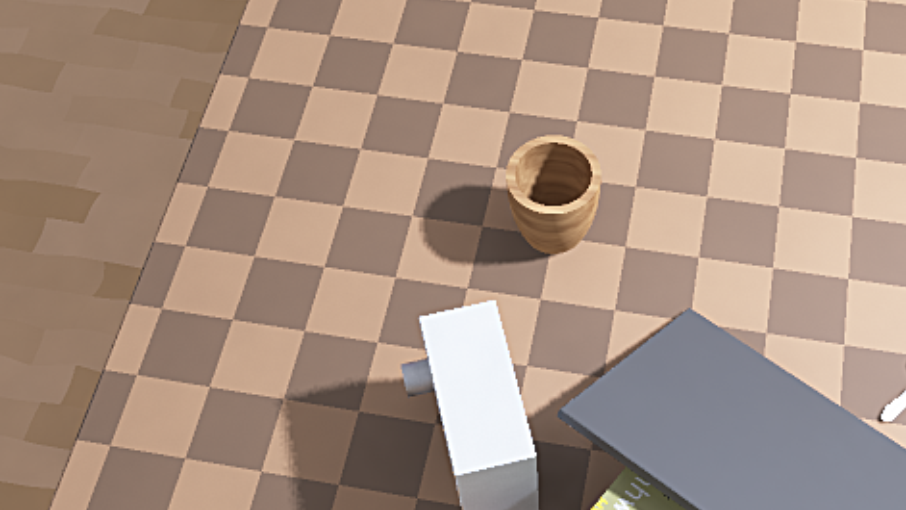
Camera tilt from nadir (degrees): 31
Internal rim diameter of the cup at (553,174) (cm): 3.8
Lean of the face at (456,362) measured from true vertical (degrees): 90
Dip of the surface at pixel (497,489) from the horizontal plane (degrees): 90
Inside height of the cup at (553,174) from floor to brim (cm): 4.5
